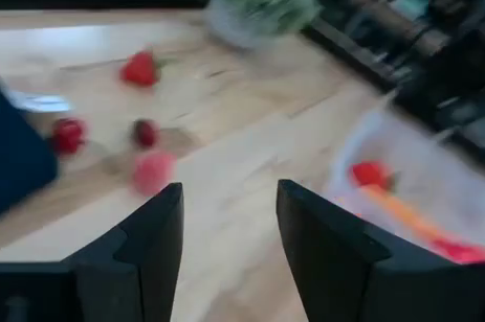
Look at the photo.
**Who's closer to the camera, the red cherry seen at (69, 133) or the strawberry seen at (138, 72)? Tell me briefly.**
The red cherry is closest.

**open gripper how much for the red cherry seen at (69, 133)? Round it. Tell me briefly.**
2cm wide.

**Please work out how wide the strawberry seen at (138, 72) is. Round it. Tell me briefly.**
I'd say 4cm.

